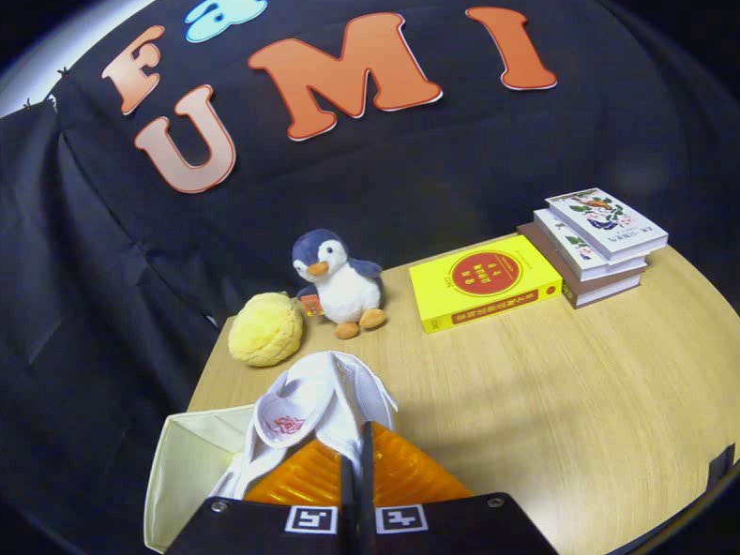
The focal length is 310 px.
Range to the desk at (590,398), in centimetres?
From the lens, the desk at (590,398) is about 29.3 centimetres away.
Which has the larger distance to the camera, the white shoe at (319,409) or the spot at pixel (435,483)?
Of the white shoe at (319,409) and the spot at pixel (435,483), the more remote from the camera is the white shoe at (319,409).
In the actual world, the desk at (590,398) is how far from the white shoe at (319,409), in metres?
The direct distance between the desk at (590,398) and the white shoe at (319,409) works out to 0.366 metres.
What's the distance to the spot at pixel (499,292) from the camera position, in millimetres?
In camera coordinates, the spot at pixel (499,292) has a depth of 481 millimetres.
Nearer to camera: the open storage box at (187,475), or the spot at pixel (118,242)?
Depth-wise, of the open storage box at (187,475) and the spot at pixel (118,242), the nearer is the open storage box at (187,475).
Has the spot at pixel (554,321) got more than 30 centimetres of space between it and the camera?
yes
